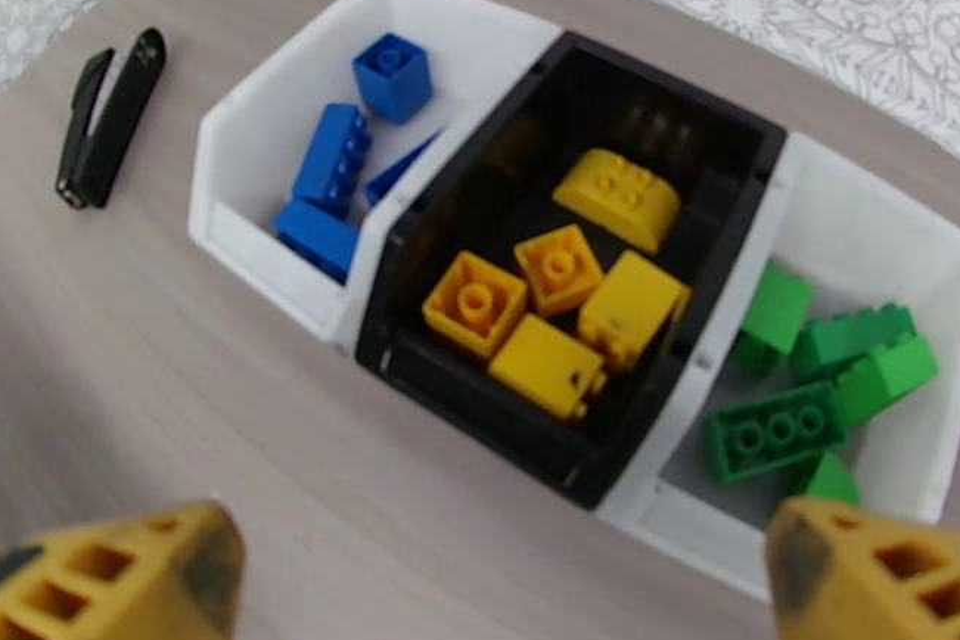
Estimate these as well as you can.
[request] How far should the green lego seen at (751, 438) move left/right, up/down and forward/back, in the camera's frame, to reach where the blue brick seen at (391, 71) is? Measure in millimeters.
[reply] Left by 173 millimetres / up by 183 millimetres / forward by 94 millimetres.
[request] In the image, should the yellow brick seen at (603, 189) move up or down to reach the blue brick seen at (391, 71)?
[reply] Up.
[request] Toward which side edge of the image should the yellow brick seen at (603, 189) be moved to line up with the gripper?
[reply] Left.
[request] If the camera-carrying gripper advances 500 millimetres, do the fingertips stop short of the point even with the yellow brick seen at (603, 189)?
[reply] No.
